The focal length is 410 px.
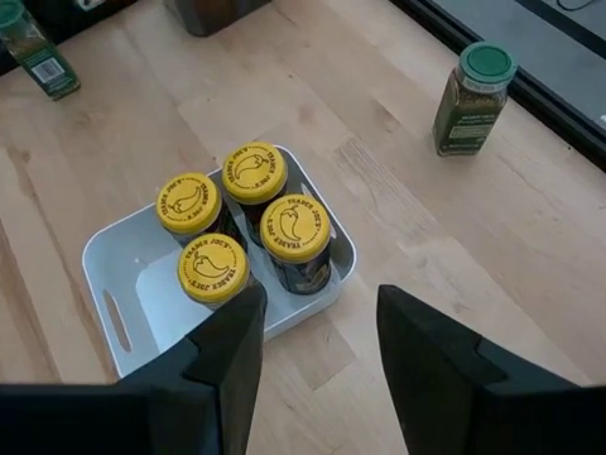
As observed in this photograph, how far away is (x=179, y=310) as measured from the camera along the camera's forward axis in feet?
1.247

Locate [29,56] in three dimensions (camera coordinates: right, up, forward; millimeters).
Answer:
(-310, 194, 445)

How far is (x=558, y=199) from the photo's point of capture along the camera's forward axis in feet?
1.313

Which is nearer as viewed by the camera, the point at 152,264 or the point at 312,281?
the point at 312,281

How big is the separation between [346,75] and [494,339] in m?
0.321

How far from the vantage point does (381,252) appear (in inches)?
15.46

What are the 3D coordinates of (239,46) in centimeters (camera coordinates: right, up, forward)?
(-8.2, 23.0, 51.7)

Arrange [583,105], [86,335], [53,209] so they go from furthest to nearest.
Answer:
[583,105] > [53,209] > [86,335]

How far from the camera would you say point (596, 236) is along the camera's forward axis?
38.2 cm

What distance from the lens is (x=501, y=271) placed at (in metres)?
0.377

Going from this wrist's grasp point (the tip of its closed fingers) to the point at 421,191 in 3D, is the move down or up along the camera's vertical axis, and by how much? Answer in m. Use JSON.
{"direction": "up", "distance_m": 0.055}

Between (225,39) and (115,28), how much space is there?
0.165 m

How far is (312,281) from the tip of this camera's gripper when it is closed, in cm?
23.5

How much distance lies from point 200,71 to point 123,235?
256 mm

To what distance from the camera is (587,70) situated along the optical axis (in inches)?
57.76

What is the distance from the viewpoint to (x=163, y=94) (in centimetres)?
49.4

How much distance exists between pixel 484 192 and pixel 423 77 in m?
0.154

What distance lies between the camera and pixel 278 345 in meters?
0.364

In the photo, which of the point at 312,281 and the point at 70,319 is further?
the point at 70,319

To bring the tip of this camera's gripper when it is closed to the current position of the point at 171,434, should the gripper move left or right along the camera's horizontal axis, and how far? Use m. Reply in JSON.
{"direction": "left", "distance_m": 0.018}

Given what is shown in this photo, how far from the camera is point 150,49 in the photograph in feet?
1.730

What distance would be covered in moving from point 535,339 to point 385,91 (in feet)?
0.955

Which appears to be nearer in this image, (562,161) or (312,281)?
(312,281)

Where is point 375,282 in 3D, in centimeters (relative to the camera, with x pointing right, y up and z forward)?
(6.6, -5.1, 38.1)

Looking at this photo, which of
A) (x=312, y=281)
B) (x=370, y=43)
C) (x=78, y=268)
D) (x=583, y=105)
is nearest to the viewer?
(x=312, y=281)

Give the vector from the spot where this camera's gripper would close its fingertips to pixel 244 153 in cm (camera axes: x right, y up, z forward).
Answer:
(-5.0, 7.6, 20.4)

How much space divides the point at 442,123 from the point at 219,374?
392 mm
